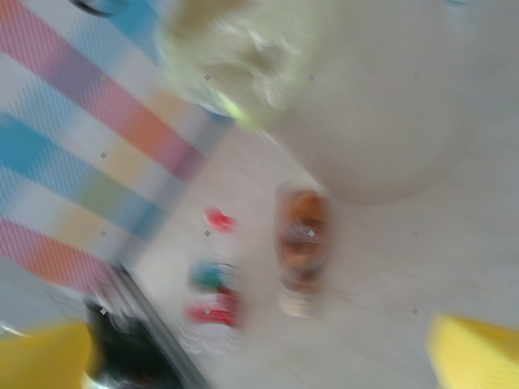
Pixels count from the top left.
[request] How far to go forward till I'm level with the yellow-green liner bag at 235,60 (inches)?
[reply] 8.8 inches.
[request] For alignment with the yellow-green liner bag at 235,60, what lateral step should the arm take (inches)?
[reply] 0.8 inches left.
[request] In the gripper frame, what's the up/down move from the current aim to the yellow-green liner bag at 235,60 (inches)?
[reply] 2.3 inches up.
